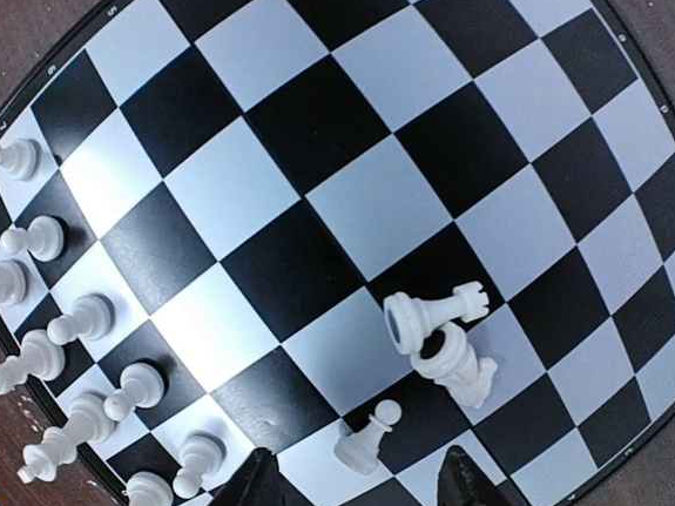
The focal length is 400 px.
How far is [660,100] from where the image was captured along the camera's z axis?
4.30 inches

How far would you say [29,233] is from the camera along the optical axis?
0.107m

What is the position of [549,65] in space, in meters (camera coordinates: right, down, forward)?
(0.070, -0.063, 0.110)

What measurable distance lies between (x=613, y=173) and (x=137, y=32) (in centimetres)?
17.1

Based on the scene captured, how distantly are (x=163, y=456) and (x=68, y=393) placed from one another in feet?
0.147

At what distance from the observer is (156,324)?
12.1 centimetres

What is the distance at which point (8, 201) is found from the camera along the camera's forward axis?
117mm

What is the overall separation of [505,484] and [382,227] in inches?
4.31

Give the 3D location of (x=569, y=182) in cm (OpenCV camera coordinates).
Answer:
(7.6, -2.3, 11.4)

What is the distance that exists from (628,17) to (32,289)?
27.1 centimetres

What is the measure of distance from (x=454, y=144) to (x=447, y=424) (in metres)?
0.091

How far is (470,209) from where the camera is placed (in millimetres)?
115

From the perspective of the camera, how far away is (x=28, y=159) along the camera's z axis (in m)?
0.112

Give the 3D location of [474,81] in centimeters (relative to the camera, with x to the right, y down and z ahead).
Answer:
(4.2, -5.3, 11.1)

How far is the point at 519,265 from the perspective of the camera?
0.117 meters

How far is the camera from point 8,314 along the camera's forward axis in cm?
12.2

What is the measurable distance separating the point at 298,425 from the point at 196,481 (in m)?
0.039

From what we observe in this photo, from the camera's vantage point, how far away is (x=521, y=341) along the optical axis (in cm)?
11.9
